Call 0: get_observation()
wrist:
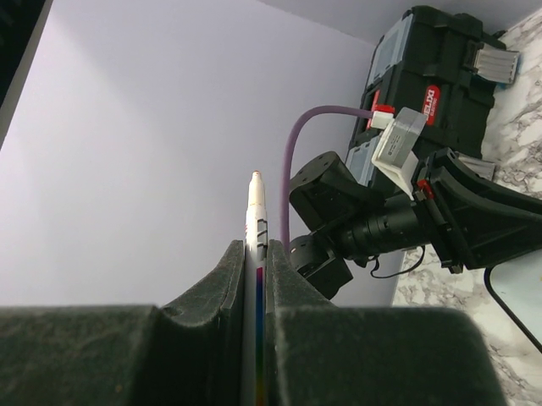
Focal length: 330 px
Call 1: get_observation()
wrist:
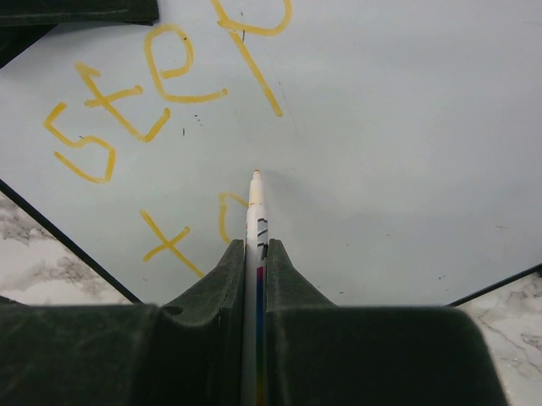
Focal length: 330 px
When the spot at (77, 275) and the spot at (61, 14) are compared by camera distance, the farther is the spot at (77, 275).
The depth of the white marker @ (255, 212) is 16 cm.
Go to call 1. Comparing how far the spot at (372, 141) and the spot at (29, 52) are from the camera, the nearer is the spot at (29, 52).
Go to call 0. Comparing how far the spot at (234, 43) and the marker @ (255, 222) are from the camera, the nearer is the marker @ (255, 222).
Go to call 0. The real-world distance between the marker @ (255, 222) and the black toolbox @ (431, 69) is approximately 60 cm.
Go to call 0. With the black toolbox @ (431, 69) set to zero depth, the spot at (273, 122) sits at 18 cm.
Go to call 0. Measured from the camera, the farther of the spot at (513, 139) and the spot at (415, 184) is the spot at (513, 139).
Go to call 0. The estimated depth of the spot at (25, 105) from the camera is 70 cm.
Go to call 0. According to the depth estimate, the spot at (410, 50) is 62 cm from the camera.
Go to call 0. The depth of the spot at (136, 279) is 71 cm.
